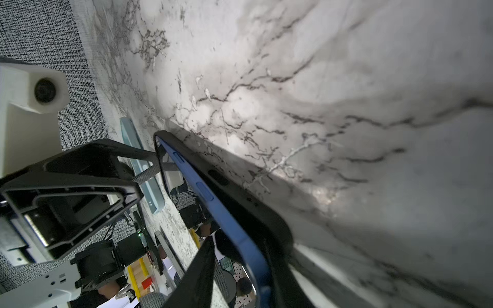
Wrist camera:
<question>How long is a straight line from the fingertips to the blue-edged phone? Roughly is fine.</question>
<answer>Roughly 0.03 m.</answer>
